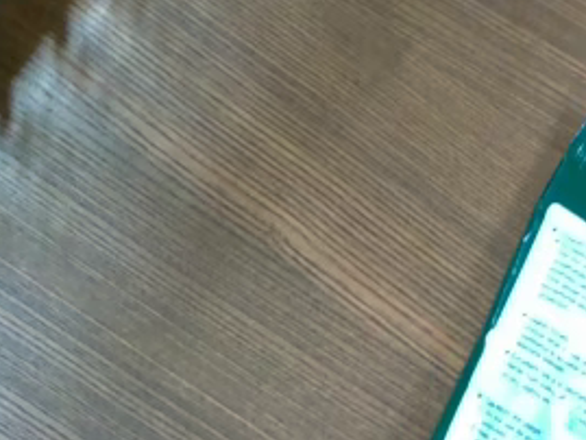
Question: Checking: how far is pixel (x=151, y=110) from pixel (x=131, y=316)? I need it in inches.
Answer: 3 in.

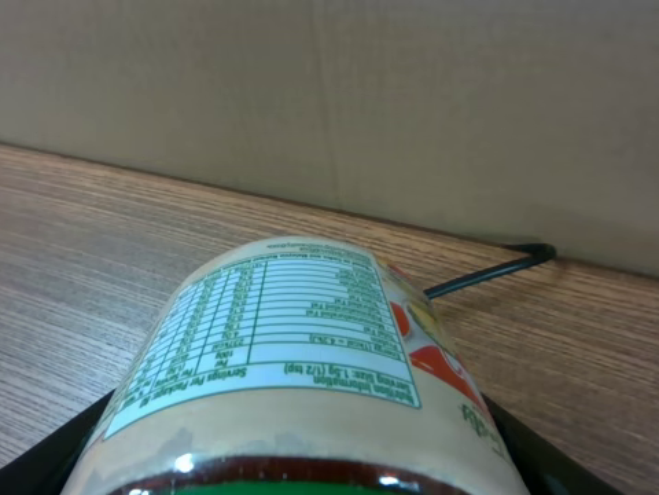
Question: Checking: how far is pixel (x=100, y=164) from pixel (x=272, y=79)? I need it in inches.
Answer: 7 in.

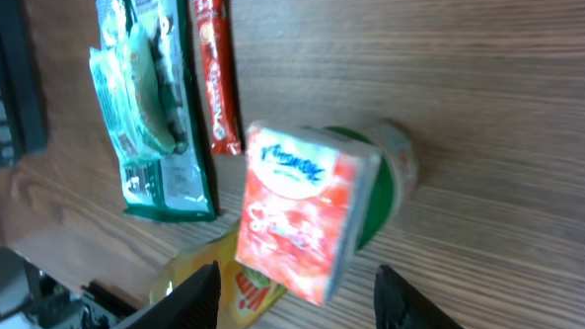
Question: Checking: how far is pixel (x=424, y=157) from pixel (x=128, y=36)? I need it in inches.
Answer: 12 in.

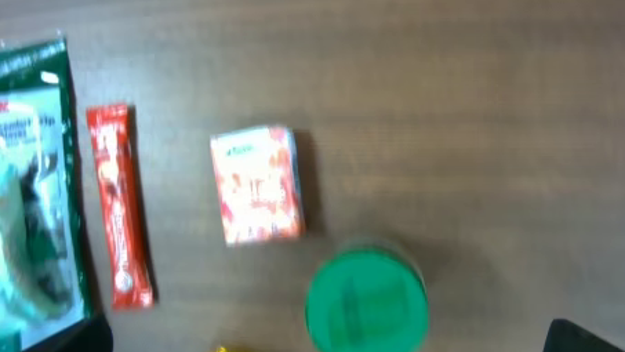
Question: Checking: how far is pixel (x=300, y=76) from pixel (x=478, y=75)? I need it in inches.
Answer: 5 in.

